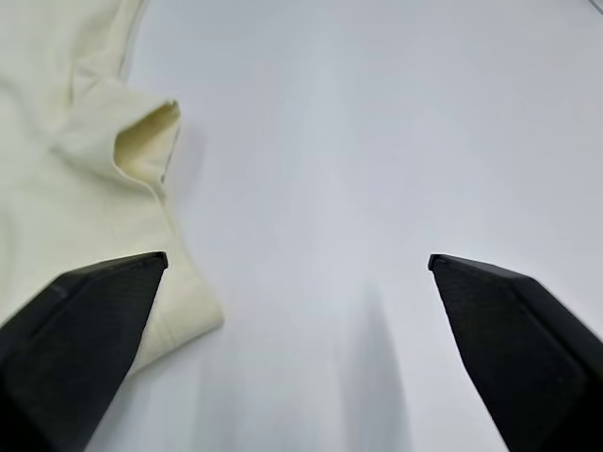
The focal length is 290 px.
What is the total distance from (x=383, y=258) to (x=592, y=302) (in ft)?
0.374

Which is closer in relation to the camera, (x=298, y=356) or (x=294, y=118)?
(x=298, y=356)

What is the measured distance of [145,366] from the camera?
0.139m

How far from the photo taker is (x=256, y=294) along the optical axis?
0.157 metres

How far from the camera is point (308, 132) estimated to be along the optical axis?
199 millimetres

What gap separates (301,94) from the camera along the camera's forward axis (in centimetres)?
21.4

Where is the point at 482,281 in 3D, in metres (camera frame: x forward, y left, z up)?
(0.072, -0.045, -0.010)

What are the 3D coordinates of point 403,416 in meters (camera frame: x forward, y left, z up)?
(0.134, -0.048, -0.082)

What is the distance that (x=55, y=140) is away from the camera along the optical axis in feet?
0.580

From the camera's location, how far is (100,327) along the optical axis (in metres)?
0.068

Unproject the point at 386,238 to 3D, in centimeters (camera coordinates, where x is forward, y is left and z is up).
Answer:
(17.0, -5.1, 0.2)

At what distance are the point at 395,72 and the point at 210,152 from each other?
15.1 centimetres

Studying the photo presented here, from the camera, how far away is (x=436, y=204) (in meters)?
0.178

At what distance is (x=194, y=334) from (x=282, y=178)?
0.105 metres

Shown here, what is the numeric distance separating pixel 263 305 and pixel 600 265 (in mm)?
192

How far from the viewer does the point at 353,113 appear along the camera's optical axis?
206mm

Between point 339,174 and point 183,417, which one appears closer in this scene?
point 183,417

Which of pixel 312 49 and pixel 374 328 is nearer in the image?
pixel 374 328

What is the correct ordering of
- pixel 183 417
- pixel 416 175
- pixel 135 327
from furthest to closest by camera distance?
1. pixel 416 175
2. pixel 183 417
3. pixel 135 327

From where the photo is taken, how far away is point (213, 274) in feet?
0.530

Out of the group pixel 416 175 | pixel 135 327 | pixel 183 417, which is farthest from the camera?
pixel 416 175

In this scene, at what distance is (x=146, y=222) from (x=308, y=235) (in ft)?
0.306

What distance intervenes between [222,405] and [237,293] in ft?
0.175
